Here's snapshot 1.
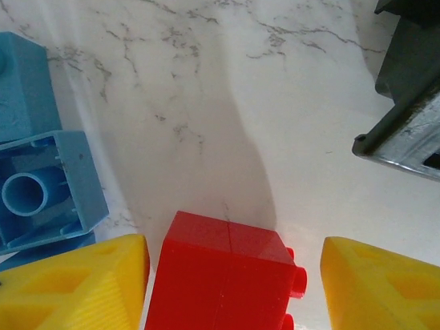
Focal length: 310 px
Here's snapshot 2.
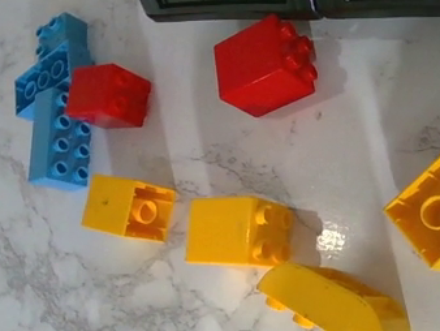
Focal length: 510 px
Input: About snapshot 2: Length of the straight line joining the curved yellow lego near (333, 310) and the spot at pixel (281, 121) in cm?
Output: 11.2 centimetres
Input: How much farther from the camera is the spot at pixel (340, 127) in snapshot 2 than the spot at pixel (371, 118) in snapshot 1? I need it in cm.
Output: 13.5 centimetres
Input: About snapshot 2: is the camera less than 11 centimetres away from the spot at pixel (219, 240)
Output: no
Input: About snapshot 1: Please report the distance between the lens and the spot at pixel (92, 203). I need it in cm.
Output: 10.2 centimetres
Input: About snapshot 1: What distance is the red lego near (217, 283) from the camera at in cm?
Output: 8.8 centimetres
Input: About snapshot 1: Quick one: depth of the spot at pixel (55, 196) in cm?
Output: 9.9 centimetres
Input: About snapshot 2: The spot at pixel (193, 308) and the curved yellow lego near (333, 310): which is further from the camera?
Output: the spot at pixel (193, 308)
